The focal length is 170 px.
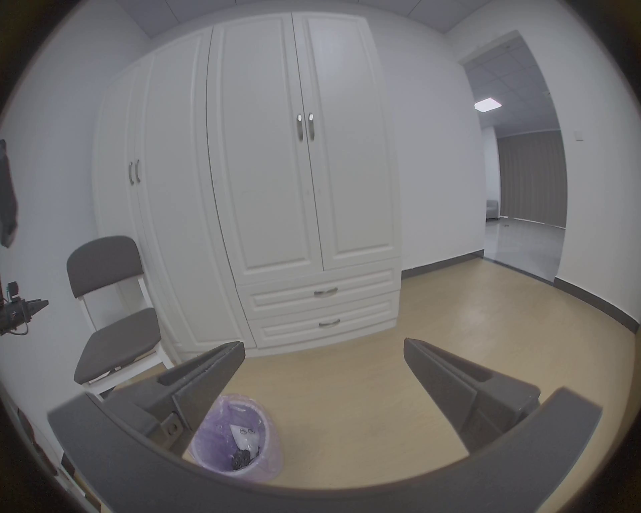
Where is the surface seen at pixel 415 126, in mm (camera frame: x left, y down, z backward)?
(-771, -1056, -1082)

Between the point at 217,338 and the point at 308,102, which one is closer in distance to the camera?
the point at 308,102

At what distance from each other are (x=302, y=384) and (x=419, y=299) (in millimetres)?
981

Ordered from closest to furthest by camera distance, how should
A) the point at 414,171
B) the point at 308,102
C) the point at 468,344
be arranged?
the point at 308,102, the point at 468,344, the point at 414,171

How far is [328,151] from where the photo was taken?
62.5 centimetres

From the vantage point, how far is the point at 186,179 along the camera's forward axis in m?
0.556

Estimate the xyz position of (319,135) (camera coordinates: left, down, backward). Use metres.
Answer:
(0.004, -0.483, -0.599)

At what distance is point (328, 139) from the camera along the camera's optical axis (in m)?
0.610

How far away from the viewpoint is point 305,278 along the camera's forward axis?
0.757 meters

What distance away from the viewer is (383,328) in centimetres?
93.0

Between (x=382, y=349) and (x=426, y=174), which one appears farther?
(x=426, y=174)

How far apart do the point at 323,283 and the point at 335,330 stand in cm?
28.1

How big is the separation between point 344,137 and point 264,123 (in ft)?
1.058

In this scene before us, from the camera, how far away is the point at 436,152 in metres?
1.172

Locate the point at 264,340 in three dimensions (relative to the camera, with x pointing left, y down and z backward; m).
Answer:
(0.289, 0.430, -0.816)

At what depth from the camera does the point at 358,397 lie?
0.578 metres

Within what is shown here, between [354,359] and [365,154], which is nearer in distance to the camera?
[365,154]

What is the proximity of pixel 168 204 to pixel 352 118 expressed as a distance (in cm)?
85.5

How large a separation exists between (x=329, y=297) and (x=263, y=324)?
1.153 feet

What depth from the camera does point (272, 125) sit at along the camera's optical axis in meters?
0.559

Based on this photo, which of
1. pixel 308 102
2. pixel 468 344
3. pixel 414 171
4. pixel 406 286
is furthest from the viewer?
pixel 406 286

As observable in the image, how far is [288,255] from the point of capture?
28.31 inches

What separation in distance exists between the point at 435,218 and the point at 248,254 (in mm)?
1531
